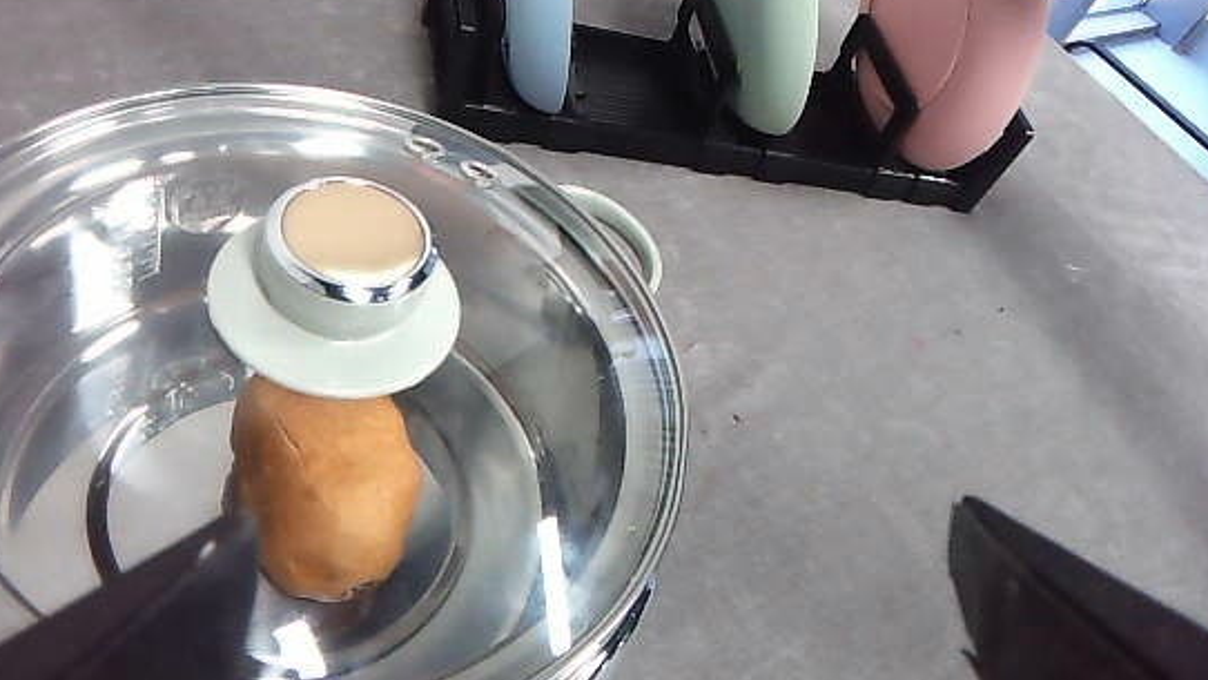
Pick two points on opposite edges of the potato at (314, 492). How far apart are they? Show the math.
True size ≈ 6.1 cm
Opposite edges: (239, 481), (415, 508)
Size in pixels = sqrt((415 - 239)^2 + (508 - 481)^2) = 178 px
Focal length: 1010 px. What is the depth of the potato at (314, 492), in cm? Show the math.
Depth = focal length * true size / size in pixels = 1010 * 6.1 / 178 = 34.6 cm
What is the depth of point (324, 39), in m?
0.646
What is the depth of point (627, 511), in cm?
33.7
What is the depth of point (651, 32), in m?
0.786
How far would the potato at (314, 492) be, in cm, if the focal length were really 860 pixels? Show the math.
Depth = focal length * true size / size in pixels = 860 * 6.1 / 178 = 29.5 cm
